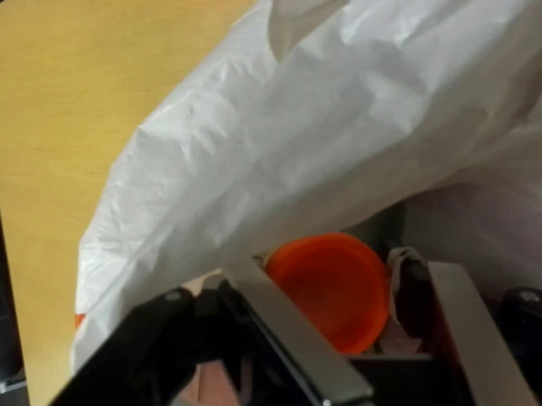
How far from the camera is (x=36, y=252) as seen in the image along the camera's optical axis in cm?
55.9

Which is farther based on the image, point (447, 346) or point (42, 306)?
point (42, 306)

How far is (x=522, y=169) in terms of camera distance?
200mm

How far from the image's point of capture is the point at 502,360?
8.7 cm

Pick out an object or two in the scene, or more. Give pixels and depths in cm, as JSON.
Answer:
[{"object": "orange cap", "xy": [331, 296], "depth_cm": 15.7}]

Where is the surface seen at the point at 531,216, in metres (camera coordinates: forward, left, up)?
(0.201, -0.121, -0.006)

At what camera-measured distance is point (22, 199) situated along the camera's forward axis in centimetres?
56.6

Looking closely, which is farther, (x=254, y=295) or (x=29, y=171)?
(x=29, y=171)

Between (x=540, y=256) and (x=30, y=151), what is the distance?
559 mm

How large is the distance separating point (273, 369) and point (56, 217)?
1.634 ft

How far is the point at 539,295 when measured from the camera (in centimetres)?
12.5

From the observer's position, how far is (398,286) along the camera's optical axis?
15.4 centimetres

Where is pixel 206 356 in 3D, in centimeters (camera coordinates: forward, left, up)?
(11.4, 1.8, -4.3)

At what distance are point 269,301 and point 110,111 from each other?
35.8 cm

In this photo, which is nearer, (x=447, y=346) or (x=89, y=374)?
(x=89, y=374)

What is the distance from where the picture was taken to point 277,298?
0.110m

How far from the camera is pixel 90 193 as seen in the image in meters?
0.452

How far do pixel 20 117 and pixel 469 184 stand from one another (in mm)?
548
